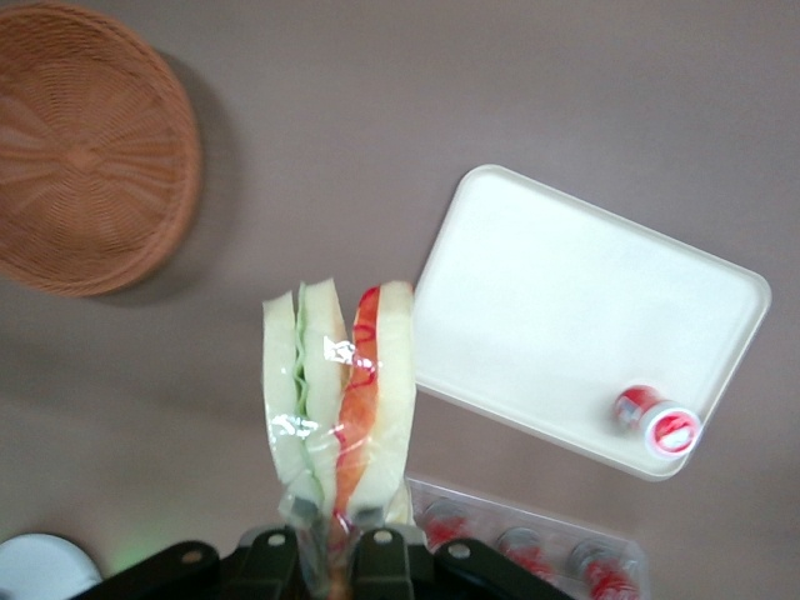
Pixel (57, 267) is 33 mm above the table.
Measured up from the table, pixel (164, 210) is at 21 mm.
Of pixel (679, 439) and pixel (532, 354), pixel (532, 354) is lower.
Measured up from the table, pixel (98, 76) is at 27 mm.
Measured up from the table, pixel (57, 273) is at 37 mm.
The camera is 557 mm above the table.
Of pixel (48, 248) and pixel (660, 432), pixel (660, 432) is higher.
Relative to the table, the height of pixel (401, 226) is 0 mm.
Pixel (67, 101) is 24 mm above the table.
